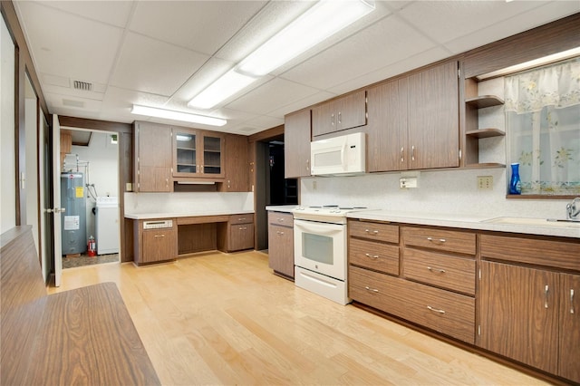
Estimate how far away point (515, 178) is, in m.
2.273
